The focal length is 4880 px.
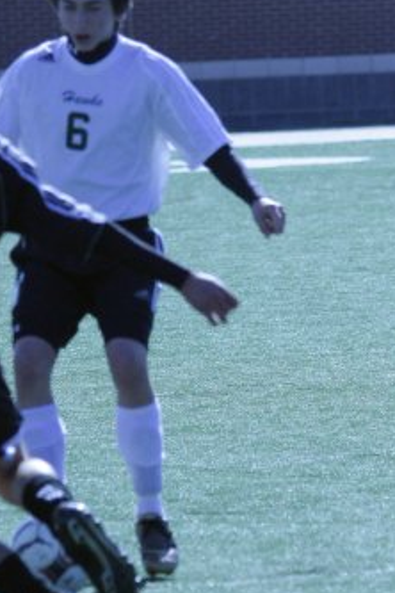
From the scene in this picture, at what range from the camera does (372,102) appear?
70.3 meters

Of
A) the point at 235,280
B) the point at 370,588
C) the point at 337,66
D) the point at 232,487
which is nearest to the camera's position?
the point at 370,588

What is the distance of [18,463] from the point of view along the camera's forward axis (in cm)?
1204

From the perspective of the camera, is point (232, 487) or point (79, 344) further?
point (79, 344)

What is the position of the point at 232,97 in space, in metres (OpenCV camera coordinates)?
(0.50, -2.86, 70.02)

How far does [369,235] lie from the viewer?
3729 centimetres

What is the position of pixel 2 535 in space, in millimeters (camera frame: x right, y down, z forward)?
(-638, 781, 15980)

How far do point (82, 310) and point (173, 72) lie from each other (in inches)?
30.4

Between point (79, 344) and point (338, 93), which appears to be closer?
point (79, 344)

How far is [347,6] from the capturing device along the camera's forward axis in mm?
70087

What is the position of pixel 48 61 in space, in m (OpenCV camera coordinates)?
(-0.45, -0.72, 14.85)

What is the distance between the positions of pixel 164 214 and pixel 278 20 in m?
27.8

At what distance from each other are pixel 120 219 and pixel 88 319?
15.0m

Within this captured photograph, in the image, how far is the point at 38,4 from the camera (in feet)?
226

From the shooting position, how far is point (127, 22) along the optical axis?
67832mm

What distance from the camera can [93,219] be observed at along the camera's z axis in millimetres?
11845

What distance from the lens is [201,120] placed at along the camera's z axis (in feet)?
48.1

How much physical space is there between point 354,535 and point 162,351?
10.5 metres

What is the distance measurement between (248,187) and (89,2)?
2.55 ft

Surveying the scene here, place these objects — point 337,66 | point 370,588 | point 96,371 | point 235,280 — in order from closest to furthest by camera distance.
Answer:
point 370,588 < point 96,371 < point 235,280 < point 337,66

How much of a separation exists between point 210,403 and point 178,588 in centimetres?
814

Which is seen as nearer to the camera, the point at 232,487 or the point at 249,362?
the point at 232,487

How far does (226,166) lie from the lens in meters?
14.7
